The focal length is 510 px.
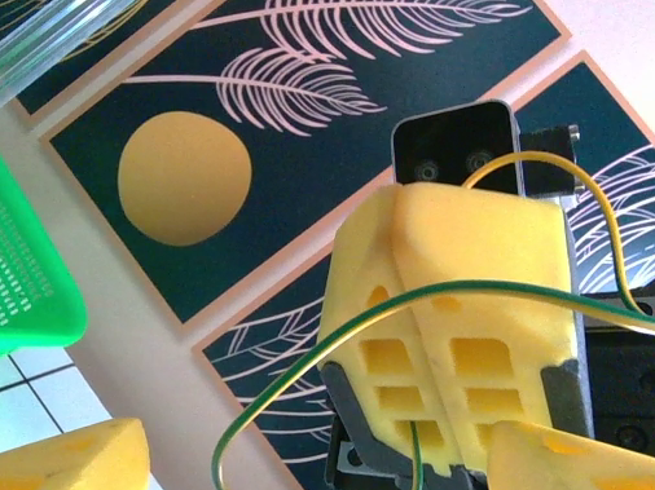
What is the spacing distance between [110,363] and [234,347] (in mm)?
160

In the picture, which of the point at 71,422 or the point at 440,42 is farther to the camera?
the point at 440,42

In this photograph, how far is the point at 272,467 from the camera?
0.641 m

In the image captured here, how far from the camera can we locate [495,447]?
0.300 ft

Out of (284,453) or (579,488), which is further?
(284,453)

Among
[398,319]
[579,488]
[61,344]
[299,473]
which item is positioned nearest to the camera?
[579,488]

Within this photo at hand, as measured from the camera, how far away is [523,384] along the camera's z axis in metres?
0.093

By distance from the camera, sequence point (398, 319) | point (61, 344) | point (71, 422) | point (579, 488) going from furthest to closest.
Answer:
1. point (71, 422)
2. point (61, 344)
3. point (398, 319)
4. point (579, 488)

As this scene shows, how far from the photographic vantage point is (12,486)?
0.069 meters

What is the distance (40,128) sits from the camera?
2.223 feet

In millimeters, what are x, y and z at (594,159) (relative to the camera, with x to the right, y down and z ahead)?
(333, -106, 649)

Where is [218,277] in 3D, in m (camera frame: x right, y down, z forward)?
(-0.142, 0.042, 0.660)

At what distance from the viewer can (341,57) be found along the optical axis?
2.193 feet

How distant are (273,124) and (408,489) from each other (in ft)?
1.921

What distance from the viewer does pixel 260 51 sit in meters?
0.673

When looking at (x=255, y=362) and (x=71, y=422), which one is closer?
(x=71, y=422)

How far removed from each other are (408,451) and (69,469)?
7.5 cm

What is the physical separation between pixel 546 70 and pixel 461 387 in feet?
2.164

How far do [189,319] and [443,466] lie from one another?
0.583 meters

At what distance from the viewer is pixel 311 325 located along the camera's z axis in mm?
653

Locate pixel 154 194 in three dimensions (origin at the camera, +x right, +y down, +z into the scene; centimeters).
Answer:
(-22.8, -6.7, 66.9)

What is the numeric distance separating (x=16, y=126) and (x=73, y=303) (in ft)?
1.157

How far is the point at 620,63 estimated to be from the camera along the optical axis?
65.2 cm
